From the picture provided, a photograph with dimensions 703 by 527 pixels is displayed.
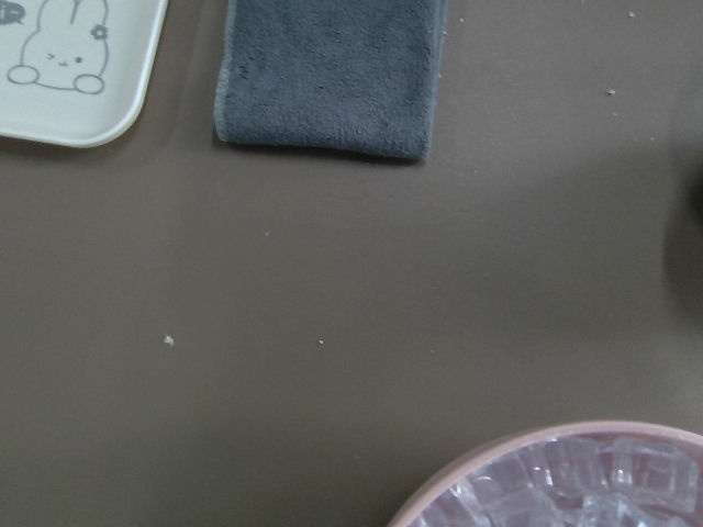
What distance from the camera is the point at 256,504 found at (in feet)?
0.884

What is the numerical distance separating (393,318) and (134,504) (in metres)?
0.171

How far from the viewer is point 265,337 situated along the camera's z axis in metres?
0.281

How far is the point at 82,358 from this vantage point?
11.10 inches

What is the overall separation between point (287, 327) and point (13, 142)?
0.197 m

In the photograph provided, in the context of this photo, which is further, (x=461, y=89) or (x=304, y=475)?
(x=461, y=89)

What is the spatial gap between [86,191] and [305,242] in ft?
0.432

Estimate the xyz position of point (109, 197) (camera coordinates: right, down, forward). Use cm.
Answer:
(-14.1, -3.8, 29.4)

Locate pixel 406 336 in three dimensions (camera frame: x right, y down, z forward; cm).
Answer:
(3.0, 4.1, 28.0)

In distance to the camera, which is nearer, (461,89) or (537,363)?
(537,363)

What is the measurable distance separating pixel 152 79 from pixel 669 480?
0.329 meters

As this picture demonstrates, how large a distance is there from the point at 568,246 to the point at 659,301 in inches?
2.25

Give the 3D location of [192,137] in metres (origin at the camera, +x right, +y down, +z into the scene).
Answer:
(-0.094, -0.073, 0.297)

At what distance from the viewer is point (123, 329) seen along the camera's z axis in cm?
28.4

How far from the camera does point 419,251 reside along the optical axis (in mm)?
286

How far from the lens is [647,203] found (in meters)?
0.287

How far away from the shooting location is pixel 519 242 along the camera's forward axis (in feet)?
0.937

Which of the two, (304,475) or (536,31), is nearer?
(304,475)

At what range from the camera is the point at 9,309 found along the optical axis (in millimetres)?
286

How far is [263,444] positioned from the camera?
0.274 meters

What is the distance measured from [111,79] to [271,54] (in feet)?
0.321
